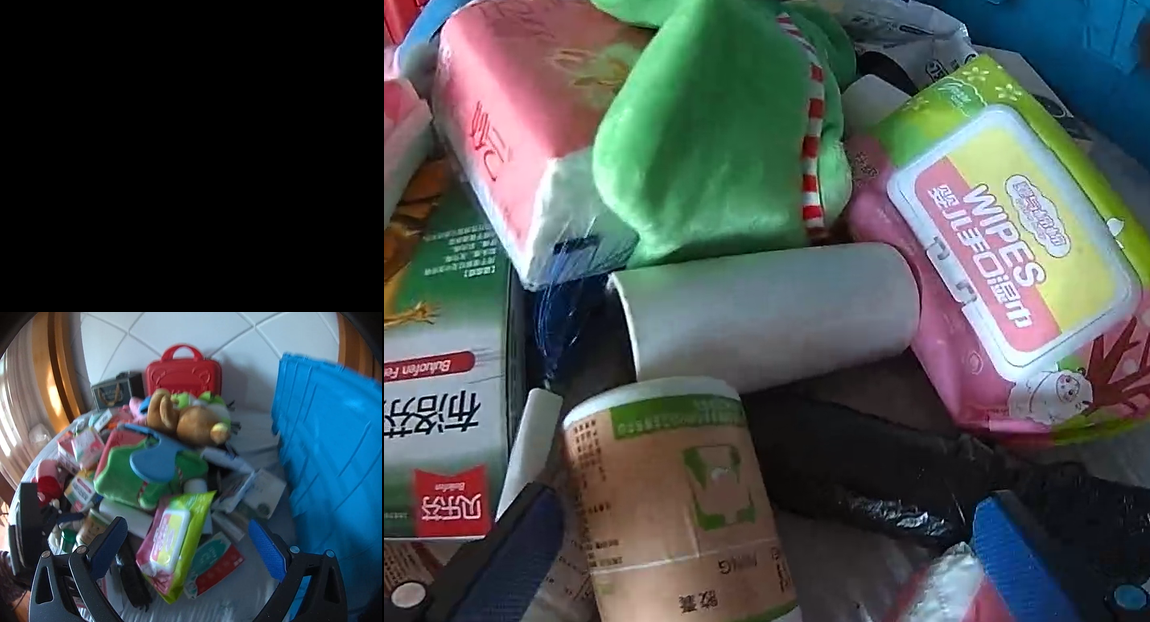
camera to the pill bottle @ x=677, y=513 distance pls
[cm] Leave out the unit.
9.9
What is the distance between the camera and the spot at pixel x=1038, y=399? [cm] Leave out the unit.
14.5
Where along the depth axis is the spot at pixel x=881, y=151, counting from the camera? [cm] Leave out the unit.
18.6
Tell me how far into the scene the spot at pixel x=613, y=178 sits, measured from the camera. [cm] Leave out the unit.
10.2
